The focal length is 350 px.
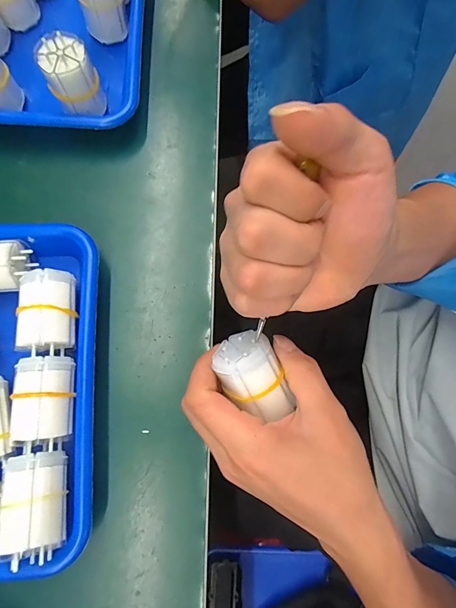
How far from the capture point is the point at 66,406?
251 mm

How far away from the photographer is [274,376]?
0.21 metres

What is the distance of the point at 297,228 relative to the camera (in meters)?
0.15

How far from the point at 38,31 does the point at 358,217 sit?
15.06 inches

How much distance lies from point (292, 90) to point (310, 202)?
0.50 metres

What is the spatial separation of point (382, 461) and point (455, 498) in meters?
0.07

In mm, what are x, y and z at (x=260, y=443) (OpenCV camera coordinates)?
(18, 77, 194)

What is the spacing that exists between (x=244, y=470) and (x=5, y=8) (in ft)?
1.44

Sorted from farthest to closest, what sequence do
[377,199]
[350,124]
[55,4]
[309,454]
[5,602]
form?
[55,4], [5,602], [309,454], [377,199], [350,124]

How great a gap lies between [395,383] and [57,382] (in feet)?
1.08

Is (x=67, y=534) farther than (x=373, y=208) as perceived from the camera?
Yes

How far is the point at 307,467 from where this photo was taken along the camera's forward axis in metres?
0.19

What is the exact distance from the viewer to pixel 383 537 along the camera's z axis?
0.20 m

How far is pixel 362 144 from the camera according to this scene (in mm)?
152

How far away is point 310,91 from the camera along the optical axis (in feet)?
1.81

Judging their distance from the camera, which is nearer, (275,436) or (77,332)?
(275,436)

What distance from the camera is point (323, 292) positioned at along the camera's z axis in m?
0.20

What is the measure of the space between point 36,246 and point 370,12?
1.615 feet

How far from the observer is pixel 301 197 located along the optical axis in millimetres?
147

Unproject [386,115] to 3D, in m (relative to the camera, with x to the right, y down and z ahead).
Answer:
(0.272, -0.323, 0.601)

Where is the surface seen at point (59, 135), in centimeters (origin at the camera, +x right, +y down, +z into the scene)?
(-15.5, -15.4, 32.2)

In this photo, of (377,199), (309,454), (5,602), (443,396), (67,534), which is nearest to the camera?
(377,199)

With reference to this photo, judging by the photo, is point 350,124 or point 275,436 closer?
point 350,124
